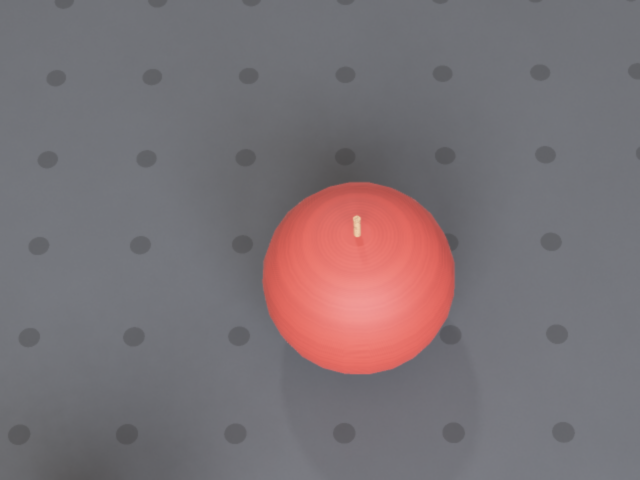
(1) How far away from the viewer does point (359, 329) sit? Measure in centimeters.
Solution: Roughly 59.0 cm.
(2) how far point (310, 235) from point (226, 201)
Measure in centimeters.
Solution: 8.6 cm or so.
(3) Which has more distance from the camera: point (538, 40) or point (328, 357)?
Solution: Point (538, 40) is the farther one.
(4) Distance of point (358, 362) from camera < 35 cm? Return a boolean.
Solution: false
